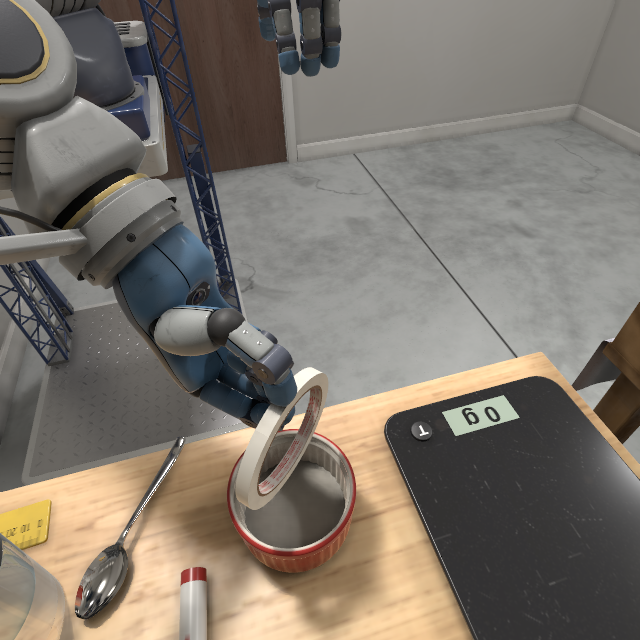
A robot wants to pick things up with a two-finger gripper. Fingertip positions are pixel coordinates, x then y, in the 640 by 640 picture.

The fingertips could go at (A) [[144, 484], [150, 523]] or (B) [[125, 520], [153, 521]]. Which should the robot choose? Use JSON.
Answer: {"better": "B", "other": "slips"}

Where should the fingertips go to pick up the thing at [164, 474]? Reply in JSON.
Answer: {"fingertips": [[117, 495], [158, 554]]}

